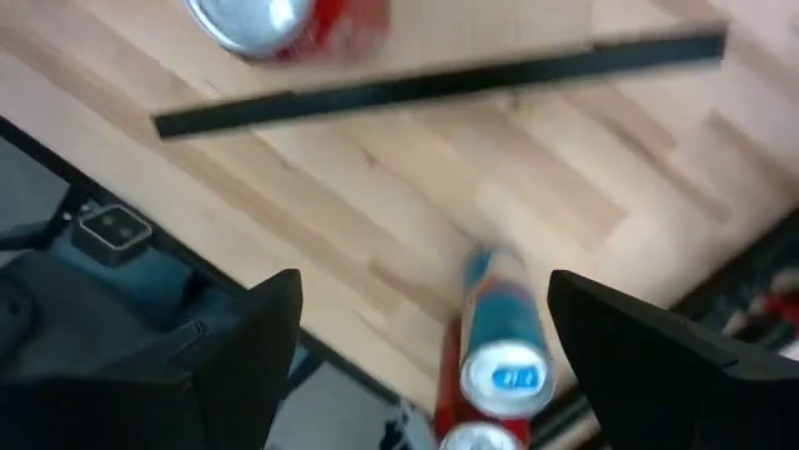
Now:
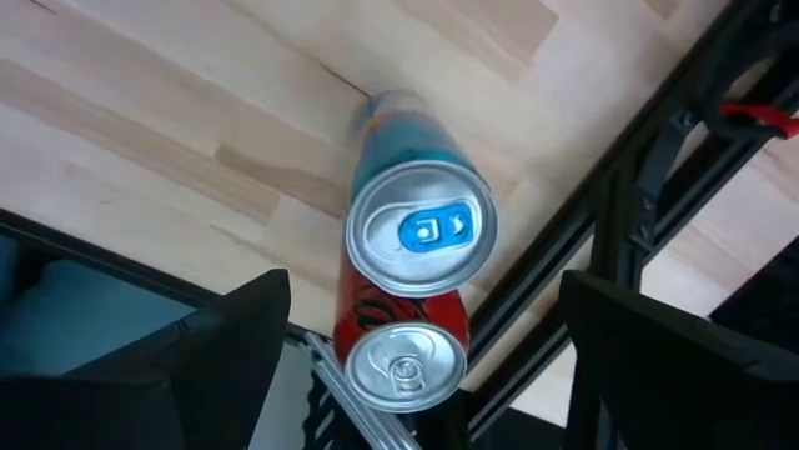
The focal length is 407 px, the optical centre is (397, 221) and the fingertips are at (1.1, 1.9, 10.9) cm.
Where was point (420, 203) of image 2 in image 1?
[508, 362]
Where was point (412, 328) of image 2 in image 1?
[490, 429]
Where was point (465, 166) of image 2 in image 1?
[539, 346]
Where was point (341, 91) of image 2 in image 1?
[461, 240]
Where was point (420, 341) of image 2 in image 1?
[494, 439]
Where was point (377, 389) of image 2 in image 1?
out of view
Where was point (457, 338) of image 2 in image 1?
[519, 443]
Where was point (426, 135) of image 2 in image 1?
[517, 315]
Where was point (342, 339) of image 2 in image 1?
[442, 422]
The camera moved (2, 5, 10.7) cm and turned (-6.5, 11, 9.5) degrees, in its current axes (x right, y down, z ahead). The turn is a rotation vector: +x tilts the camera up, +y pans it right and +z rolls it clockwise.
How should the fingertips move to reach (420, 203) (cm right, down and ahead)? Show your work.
Same point in image 1: (508, 362)
Lens distortion: small
Without the rotation = (508, 362) rotated by (6.5, -11, -9.5) degrees = (442, 296)
Parallax in y = 296 - 203 = 93 px
Pixels from centre = 296 - 221 = 75 px
Depth = (focal length * move down - pixels from centre * move ahead) / parallax = (407 * 5 - 75 * 10.7) / 93 = (2035 - 802.5) / 93 = 1232.5 / 93 = 13.3 cm
Right of the camera = (x - centre x) * depth / focal length = (420 - 397) * 13.3 / 407 = 0.8 cm
Down from the camera = (y - centre y) * depth / focal length = (203 - 221) * 13.3 / 407 = -0.6 cm
From the fingertips = (right, down, depth) - fingertips = (0.8, -0.6, 13.3) - (1.1, 1.9, 10.9) = (-0.3, -2.5, 2.4) cm
Between the fingers? no
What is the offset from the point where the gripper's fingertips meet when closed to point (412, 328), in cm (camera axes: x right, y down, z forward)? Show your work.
Same point in image 1: (490, 429)
Lens distortion: small, but the shift is too small to rely on once the turn is undone
Depth ≈ 17.1 cm
Right of the camera = (x - centre x) * depth / focal length = (412 - 397) * 17.1 / 407 = 0.6 cm
Down from the camera = (y - centre y) * depth / focal length = (328 - 221) * 17.1 / 407 = 4.5 cm
From the fingertips = (right, down, depth) - fingertips = (0.6, 4.5, 17.1) - (1.1, 1.9, 10.9) = (-0.5, 2.6, 6.2) cm
Between the fingers? no
